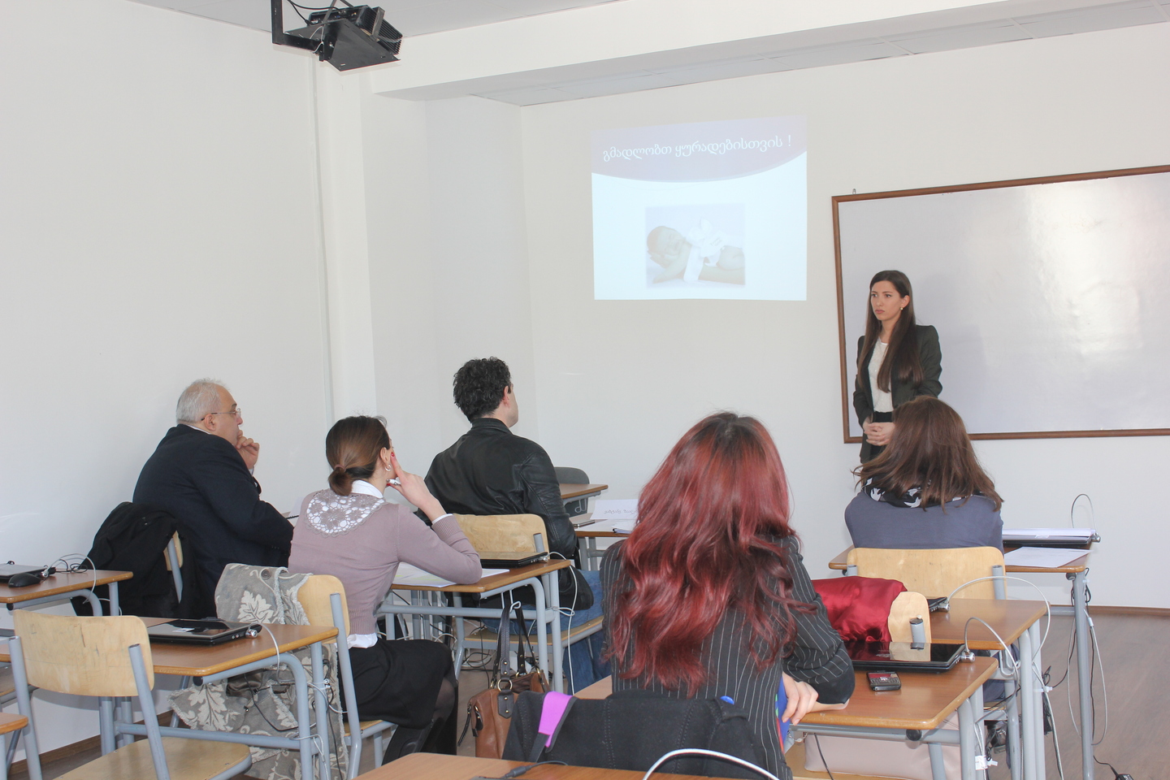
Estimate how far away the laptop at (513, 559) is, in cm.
326.2
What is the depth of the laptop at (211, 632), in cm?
235.5
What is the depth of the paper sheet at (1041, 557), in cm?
286.5
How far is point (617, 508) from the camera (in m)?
4.312
